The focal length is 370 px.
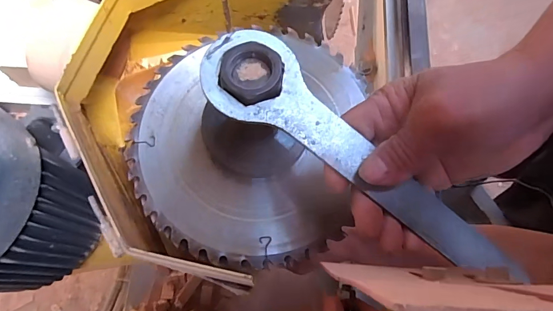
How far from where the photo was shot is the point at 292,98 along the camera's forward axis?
0.255m

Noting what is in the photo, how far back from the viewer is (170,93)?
1.221 feet

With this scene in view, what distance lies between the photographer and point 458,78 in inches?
8.61

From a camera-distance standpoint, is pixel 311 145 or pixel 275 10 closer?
pixel 311 145

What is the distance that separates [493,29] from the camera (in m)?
1.442

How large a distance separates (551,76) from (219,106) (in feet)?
0.651

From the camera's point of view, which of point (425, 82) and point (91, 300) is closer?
point (425, 82)

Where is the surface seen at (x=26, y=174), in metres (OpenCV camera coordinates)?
(-0.262, 0.020, 0.391)

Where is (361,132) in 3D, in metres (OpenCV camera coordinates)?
(0.058, -0.015, 0.254)

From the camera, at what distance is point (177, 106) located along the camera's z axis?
368 mm

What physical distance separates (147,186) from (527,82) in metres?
0.298

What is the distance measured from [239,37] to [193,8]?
17.0 centimetres

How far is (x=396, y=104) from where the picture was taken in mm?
243

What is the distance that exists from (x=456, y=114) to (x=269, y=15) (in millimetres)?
262

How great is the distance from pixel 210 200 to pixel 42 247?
0.258 metres

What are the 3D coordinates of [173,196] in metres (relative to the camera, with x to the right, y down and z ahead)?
(-0.093, 0.037, 0.338)

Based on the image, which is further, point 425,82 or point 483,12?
point 483,12

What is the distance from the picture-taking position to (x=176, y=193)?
0.339 metres

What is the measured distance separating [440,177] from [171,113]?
0.812ft

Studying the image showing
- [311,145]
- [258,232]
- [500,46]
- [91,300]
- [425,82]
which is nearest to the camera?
[425,82]

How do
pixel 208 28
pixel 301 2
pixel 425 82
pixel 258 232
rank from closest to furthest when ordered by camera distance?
pixel 425 82 → pixel 258 232 → pixel 301 2 → pixel 208 28

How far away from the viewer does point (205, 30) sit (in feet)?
1.430

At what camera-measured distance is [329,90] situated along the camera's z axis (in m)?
0.376
